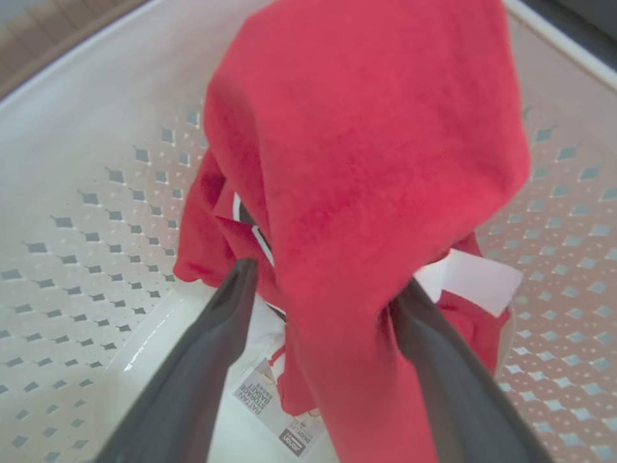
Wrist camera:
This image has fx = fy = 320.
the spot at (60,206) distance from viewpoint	124 mm
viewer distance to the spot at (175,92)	126 mm
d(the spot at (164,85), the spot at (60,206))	62 mm
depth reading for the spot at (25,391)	157 mm
